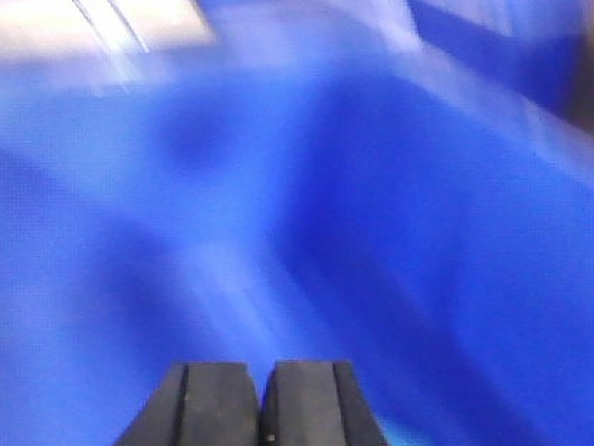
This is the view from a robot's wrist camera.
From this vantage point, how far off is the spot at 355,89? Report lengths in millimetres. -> About 505mm.
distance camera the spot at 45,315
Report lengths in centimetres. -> Depth: 46.4cm.
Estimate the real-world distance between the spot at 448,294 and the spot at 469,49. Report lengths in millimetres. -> roughly 259mm
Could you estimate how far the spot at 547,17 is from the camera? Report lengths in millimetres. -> It's 590mm away.
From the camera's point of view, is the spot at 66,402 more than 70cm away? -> no
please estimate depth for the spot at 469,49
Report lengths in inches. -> About 25.0in.
